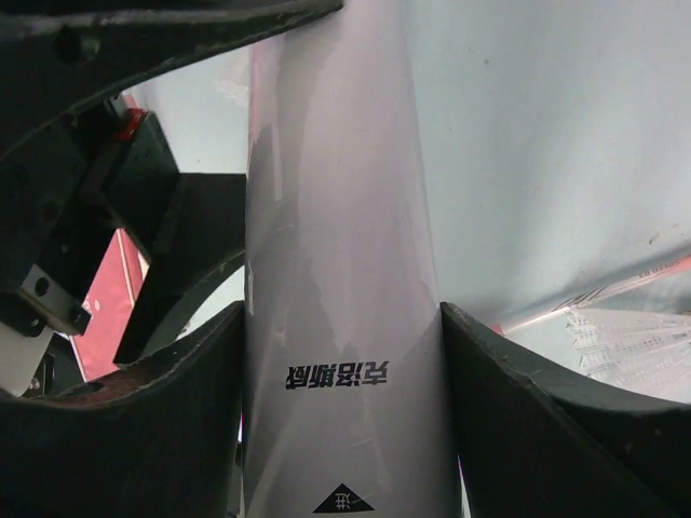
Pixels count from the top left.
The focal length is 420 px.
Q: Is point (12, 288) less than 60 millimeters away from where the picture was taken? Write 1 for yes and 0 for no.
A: 0
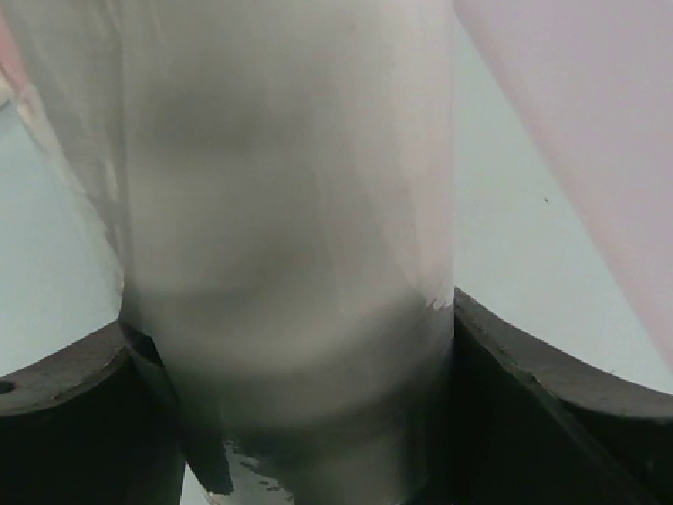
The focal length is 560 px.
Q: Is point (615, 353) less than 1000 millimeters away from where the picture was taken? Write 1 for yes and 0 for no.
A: 1
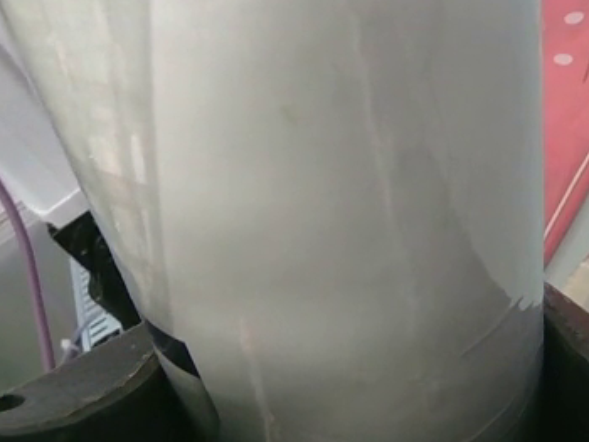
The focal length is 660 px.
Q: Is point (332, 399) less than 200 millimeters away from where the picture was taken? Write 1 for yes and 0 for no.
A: 1
